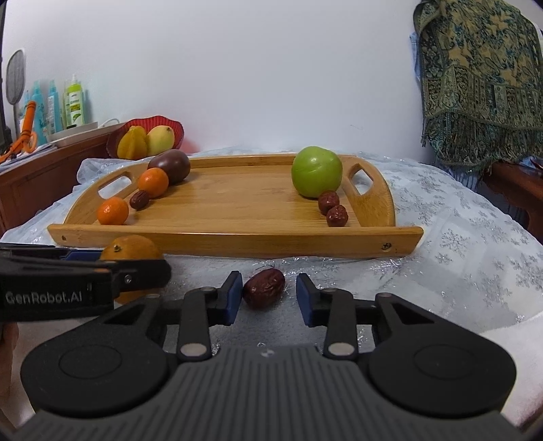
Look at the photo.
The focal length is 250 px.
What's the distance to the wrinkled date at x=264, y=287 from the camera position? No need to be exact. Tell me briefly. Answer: The depth is 16 centimeters.
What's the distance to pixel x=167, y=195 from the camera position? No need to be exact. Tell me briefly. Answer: The depth is 32 centimeters.
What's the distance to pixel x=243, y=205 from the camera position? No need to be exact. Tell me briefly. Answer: The depth is 28 centimeters.
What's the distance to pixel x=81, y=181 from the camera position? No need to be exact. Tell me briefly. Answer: The depth is 45 centimeters.
